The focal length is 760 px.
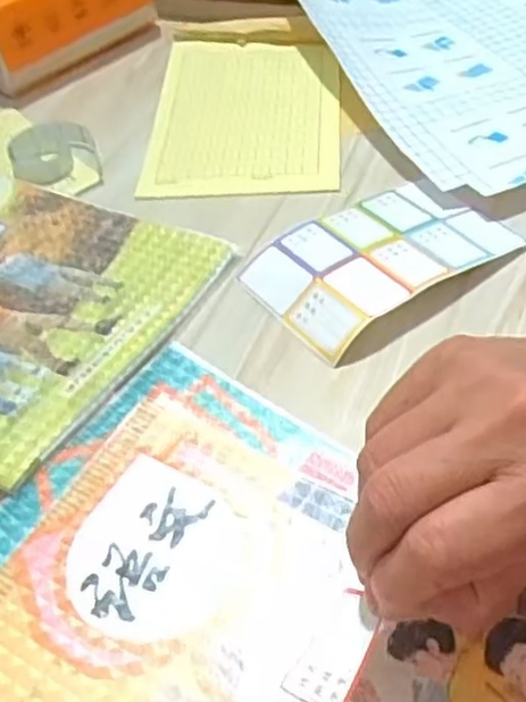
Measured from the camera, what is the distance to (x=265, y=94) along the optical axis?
55.4 cm

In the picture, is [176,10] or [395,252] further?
[176,10]

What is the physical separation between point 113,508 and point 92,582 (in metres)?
0.031

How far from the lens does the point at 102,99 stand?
580 millimetres

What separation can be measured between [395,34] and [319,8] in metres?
0.061

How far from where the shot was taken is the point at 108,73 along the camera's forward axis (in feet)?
1.989

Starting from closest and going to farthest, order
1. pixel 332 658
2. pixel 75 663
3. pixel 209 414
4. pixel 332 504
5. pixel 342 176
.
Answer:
pixel 332 658 < pixel 75 663 < pixel 332 504 < pixel 209 414 < pixel 342 176

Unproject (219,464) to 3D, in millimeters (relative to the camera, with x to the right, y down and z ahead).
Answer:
(-18, 48, 324)

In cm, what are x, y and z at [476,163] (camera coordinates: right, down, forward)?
(13.1, -11.5, 45.6)

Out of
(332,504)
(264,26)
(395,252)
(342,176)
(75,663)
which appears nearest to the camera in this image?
(75,663)

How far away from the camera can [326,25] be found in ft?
1.786

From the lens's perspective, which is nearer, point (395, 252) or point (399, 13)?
point (395, 252)

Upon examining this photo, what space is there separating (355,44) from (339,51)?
2.4 cm

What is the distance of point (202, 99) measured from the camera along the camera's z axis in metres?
0.558

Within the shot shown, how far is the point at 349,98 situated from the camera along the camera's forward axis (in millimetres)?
511

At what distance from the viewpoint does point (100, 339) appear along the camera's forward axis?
40.0 centimetres

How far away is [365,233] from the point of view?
1.404ft

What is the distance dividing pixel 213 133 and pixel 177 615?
0.345 meters

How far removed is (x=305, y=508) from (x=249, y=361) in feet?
0.360

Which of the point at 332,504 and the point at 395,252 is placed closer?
the point at 332,504

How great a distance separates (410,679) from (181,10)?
56.6cm

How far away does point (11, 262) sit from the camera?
451mm

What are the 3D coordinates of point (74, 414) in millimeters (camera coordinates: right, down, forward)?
(-87, 29, 361)
